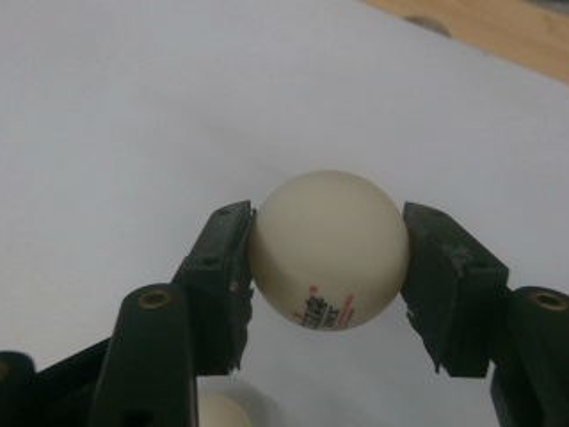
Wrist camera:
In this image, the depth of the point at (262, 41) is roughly 0.278 metres.
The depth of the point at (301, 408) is 0.184 metres.
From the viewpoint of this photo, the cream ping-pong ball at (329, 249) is 0.084 metres away.
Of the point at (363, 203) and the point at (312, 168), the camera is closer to the point at (363, 203).
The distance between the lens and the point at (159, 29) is 0.282 metres.
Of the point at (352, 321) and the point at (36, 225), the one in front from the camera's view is the point at (352, 321).
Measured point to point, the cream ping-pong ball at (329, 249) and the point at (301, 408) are 0.132 metres apart.
